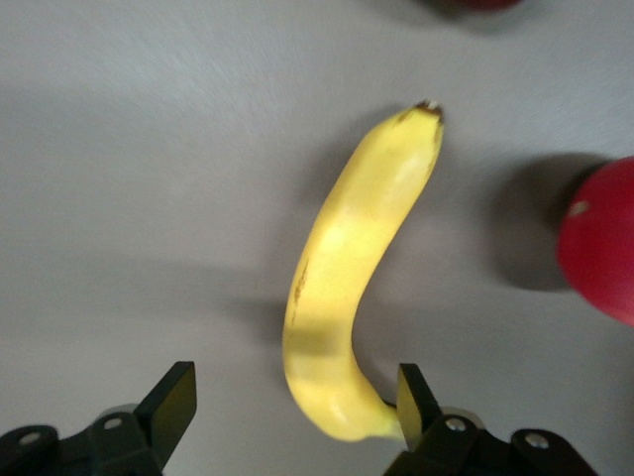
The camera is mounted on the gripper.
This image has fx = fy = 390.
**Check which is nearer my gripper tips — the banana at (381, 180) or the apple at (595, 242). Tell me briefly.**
It's the banana that's closer.

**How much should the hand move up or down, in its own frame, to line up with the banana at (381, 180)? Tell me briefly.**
It's 3.5 inches up.

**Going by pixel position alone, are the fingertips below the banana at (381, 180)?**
Yes.

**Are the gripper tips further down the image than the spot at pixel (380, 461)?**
No.

